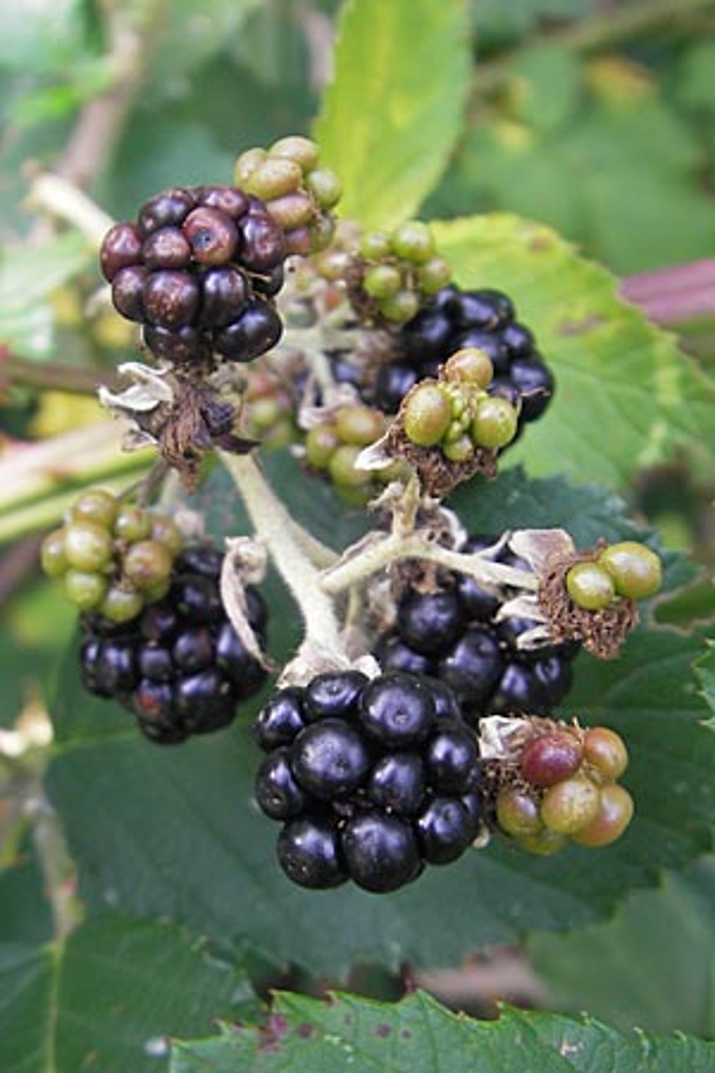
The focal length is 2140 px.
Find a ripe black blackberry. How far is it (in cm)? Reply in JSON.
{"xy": [368, 778], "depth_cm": 16.5}
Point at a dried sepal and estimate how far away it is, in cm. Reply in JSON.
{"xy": [234, 590], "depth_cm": 18.5}
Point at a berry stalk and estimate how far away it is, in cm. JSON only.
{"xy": [289, 561], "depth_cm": 18.6}
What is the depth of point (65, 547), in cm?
19.2
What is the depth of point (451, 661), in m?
0.180
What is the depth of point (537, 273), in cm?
23.4
